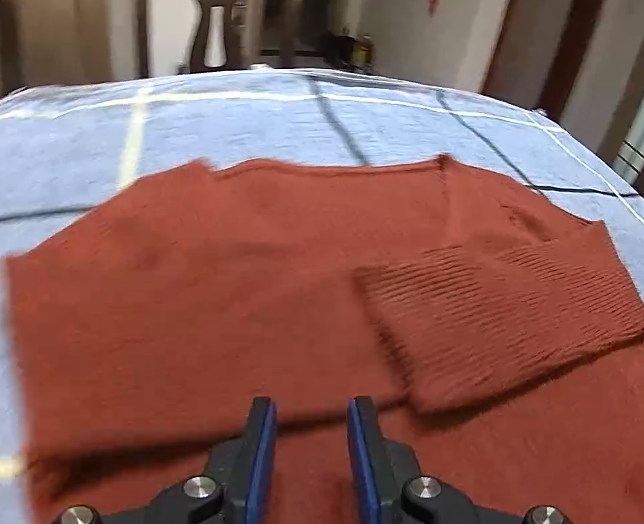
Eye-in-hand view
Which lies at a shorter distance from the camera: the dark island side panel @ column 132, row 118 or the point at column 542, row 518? Not in frame
